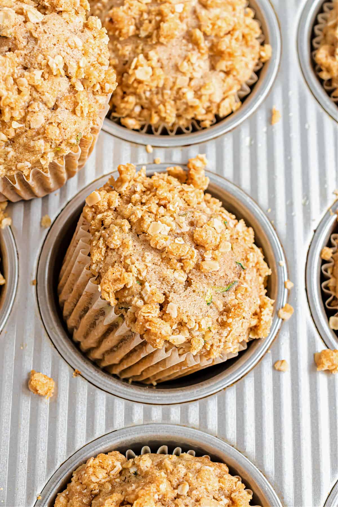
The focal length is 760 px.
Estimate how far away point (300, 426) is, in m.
0.237
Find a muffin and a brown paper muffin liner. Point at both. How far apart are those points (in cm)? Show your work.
Muffin: pixel (161, 277), depth ≈ 21.2 cm
Brown paper muffin liner: pixel (112, 326), depth ≈ 22.0 cm
Difference across the image ≈ 2.0 cm
Depth difference = 22.0 - 21.2 = 0.8 cm
Straight-line distance = sqrt(difference across the image^2 + depth difference^2) = sqrt(2.0^2 + 0.8^2) = 2.2 cm
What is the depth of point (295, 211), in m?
0.254
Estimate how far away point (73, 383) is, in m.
0.234
